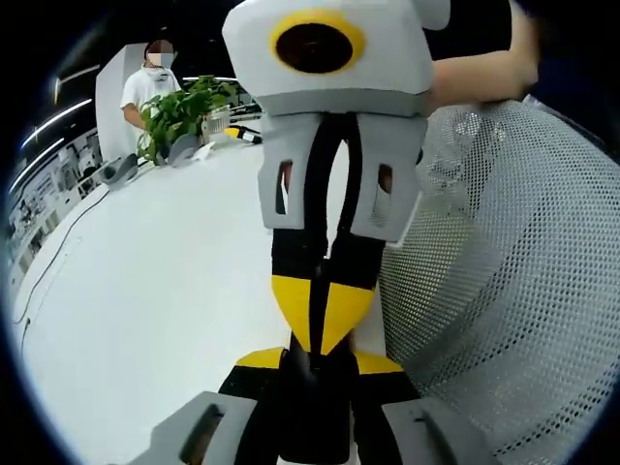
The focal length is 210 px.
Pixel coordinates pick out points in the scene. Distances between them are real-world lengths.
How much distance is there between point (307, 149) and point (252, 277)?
4.79 inches

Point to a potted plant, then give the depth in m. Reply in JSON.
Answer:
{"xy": [179, 111], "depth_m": 0.398}

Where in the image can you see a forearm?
(484, 73)

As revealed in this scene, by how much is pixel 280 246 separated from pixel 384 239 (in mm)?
48

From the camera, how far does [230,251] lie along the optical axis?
19.4 centimetres

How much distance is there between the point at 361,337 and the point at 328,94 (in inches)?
5.71

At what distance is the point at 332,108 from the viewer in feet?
0.25

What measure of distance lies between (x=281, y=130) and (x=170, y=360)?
0.17 m

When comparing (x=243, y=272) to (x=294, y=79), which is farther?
(x=243, y=272)

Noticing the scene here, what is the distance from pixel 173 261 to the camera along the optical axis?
17.9 centimetres

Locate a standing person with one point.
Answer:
[150,87]

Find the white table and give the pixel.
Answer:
[145, 291]

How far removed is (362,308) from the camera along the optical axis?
90 mm

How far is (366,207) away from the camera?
84mm

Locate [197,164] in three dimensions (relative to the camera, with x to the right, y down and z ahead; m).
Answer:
(-0.331, -0.231, 0.436)

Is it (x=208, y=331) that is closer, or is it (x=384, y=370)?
(x=384, y=370)

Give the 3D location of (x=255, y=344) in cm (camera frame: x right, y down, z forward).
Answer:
(-4.6, 6.4, 12.6)

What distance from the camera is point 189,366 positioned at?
0.10m

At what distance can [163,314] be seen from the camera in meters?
0.13

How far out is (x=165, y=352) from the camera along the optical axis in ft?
0.35

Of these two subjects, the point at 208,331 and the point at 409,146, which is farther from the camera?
the point at 208,331
